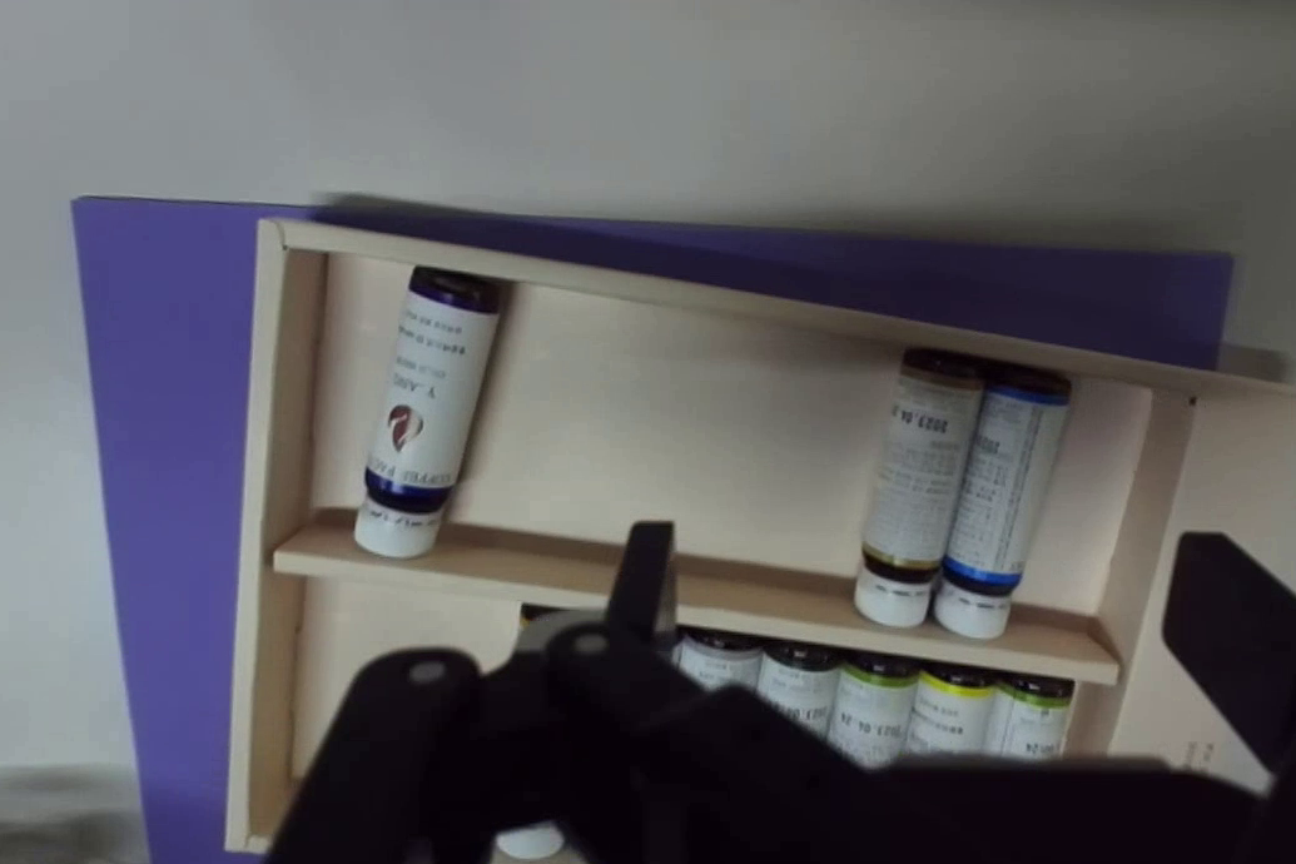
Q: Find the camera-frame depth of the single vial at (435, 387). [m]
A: 0.242
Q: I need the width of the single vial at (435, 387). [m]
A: 0.023
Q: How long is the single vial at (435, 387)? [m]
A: 0.080
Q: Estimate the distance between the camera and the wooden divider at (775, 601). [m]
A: 0.269
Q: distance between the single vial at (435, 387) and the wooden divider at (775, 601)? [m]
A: 0.112
